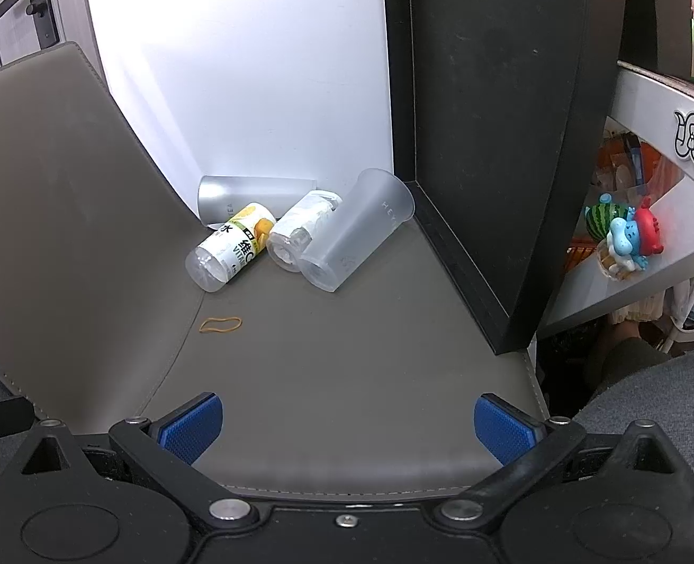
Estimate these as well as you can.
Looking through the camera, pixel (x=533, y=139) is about 27.7 cm away.
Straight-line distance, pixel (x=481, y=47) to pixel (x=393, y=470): 37.6 cm.
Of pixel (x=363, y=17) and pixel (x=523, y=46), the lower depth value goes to pixel (x=523, y=46).
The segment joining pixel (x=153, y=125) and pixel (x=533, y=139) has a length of 55.8 cm.
